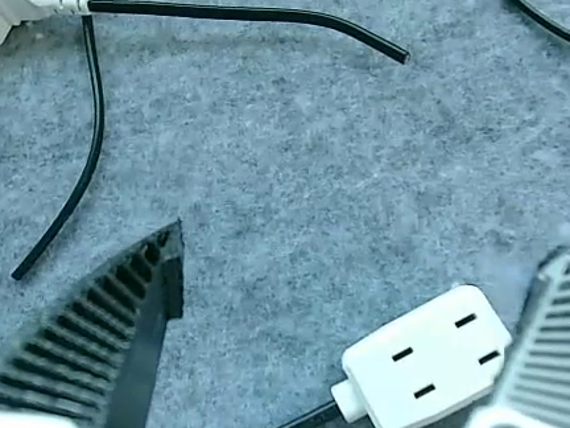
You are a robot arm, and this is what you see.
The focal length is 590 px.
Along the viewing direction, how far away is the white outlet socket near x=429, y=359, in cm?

I'd say 18 centimeters.

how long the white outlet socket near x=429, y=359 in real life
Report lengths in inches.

It's 2 inches long.

